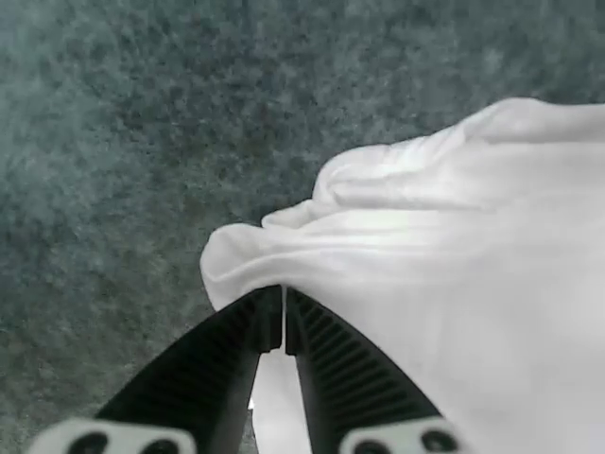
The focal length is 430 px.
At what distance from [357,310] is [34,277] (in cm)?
11.4

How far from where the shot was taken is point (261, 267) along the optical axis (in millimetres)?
137

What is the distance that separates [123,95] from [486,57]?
3.99 inches

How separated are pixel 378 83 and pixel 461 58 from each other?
0.023 m

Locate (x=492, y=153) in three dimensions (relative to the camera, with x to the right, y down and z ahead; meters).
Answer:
(0.050, -0.021, 0.119)

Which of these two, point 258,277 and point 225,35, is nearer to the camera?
point 225,35

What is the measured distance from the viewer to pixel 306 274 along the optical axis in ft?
0.450

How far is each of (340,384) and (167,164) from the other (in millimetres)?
83

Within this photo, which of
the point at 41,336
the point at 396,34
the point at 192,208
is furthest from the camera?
the point at 41,336

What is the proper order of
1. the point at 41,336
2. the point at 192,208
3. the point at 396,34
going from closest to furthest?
the point at 396,34 → the point at 192,208 → the point at 41,336

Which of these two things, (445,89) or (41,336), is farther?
(41,336)

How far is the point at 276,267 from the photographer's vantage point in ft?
0.448

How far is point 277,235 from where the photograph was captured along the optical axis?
0.437 feet

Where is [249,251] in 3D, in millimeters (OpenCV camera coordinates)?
(-20, 8, 136)

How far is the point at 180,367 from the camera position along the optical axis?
0.093 meters

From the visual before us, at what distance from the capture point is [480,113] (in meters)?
0.120

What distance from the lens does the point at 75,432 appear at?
7.0cm

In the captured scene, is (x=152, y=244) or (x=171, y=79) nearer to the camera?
(x=171, y=79)

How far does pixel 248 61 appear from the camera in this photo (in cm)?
11.7

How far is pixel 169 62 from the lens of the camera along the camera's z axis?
0.118 meters

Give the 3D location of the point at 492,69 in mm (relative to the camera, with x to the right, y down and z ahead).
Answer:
(49, -43, 117)
